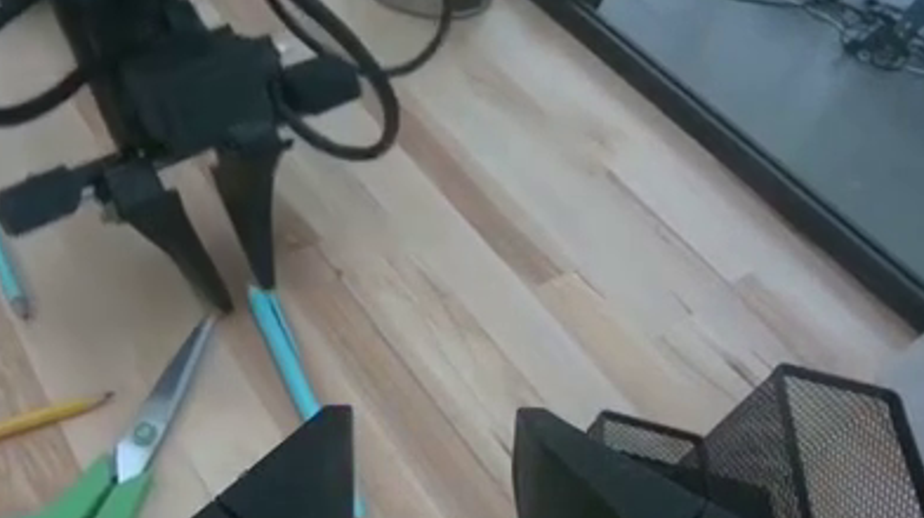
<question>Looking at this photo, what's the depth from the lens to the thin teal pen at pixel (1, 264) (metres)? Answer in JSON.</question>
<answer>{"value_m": 0.387}</answer>
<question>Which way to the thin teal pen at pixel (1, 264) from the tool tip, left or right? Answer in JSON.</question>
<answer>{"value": "left"}</answer>
